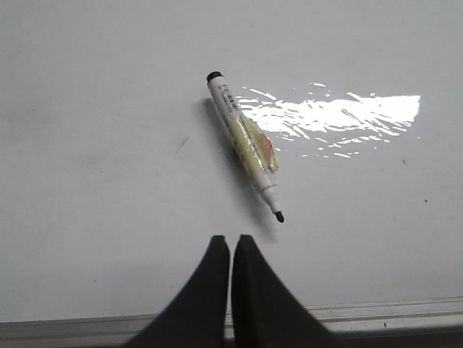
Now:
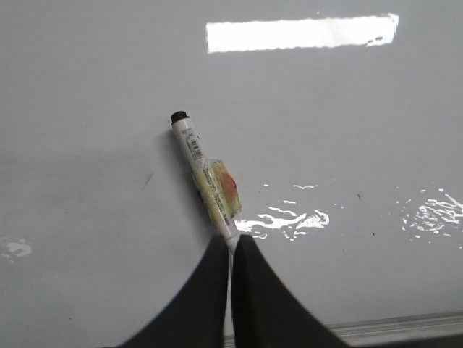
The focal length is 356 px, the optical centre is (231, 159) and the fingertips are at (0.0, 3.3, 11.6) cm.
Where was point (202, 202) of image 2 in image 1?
[238, 161]
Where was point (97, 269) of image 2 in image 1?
[128, 228]
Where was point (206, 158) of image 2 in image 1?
[242, 112]
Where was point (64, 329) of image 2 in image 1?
[87, 292]
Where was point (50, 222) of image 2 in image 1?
[85, 180]
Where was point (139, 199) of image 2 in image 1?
[174, 160]
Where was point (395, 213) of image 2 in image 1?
[447, 179]
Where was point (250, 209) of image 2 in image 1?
[288, 172]
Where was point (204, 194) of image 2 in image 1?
[240, 145]
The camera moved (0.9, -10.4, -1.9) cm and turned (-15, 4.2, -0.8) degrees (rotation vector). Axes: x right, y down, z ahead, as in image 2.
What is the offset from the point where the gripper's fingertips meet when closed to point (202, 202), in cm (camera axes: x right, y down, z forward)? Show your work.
Same point in image 1: (238, 161)
Lens distortion: small
With the camera's turn undone = (238, 161) rotated by (15, -4.2, 0.8) degrees = (212, 66)
Shift in y = 66 − 202 = -136 px
Pixels from centre = 66 − 159 = -93 px
Depth = (focal length × move down − pixels from centre × move ahead) / shift = (356 × (-10.4) − (-93) × (-1.9)) / (-136) = (-3702.4 − 176.7) / (-136) = -3879.1 / (-136) = 28.5 cm
Right of the camera = (x − centre x) × depth / focal length = (202 − 231) × 28.5 / 356 = -2.3 cm
Down from the camera = (y − centre y) × depth / focal length = (202 − 159) × 28.5 / 356 = 3.4 cm
Offset = (right, down, depth) − fingertips = (-2.3, 3.4, 28.5) − (0.0, 3.3, 11.6) = (-2.3, 0.1, 16.9) cm
Would closing now pinch that exact spot? no
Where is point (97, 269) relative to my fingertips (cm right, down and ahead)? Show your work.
Same point in image 1: (128, 228)
Lens distortion: small
With the camera's turn undone = (128, 228) rotated by (15, -4.2, 0.8) degrees = (100, 133)
Shift in y = 133 − 269 = -136 px
Pixels from centre = 133 − 159 = -26 px
Depth = (focal length × move down − pixels from centre × move ahead) / shift = (356 × (-10.4) − (-26) × (-1.9)) / (-136) = (-3702.4 − 49.4) / (-136) = -3751.8 / (-136) = 27.6 cm
Right of the camera ≈ -10.3 cm
Down from the camera ≈ 8.4 cm
Offset = (right, down, depth) − fingertips = (-10.3, 8.4, 27.6) − (0.0, 3.3, 11.6) = (-10.3, 5.1, 16.0) cm
Would closing now pinch that exact spot? no
